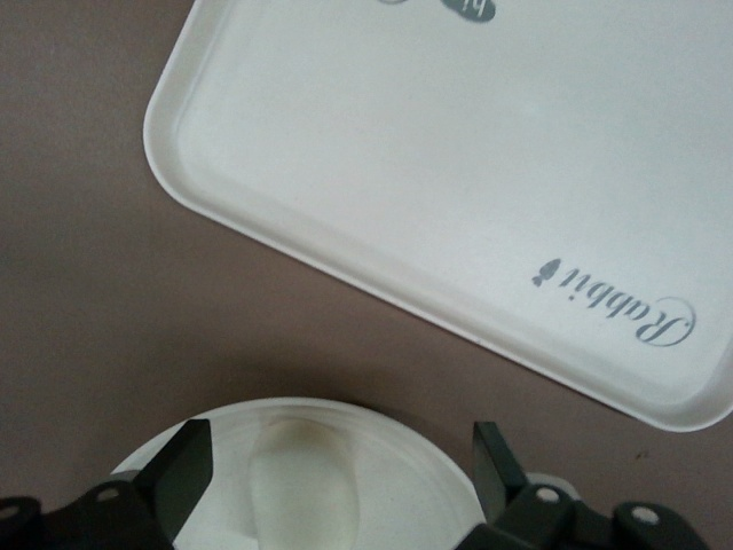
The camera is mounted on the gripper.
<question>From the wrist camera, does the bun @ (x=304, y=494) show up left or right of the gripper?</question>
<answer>It's left for the bun @ (x=304, y=494).</answer>
